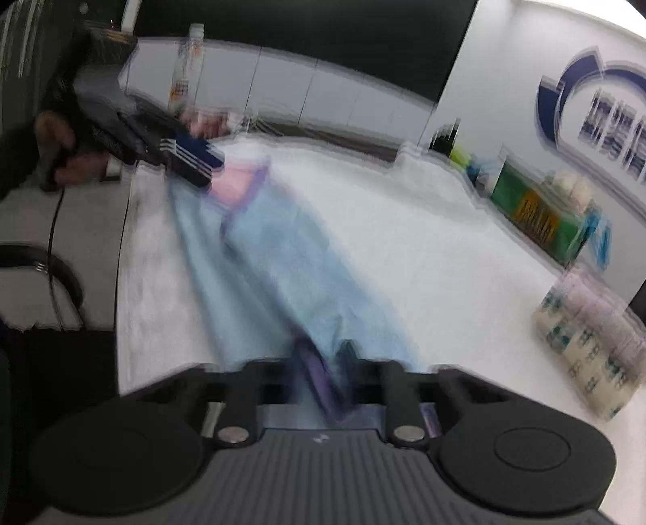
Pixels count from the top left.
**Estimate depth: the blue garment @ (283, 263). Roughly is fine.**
9 in

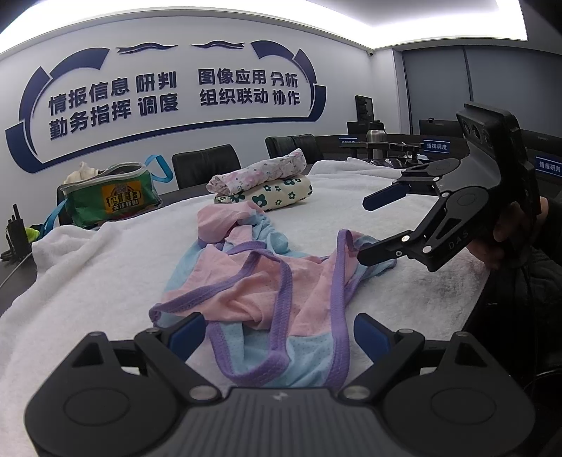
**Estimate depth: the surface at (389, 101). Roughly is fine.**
139 in

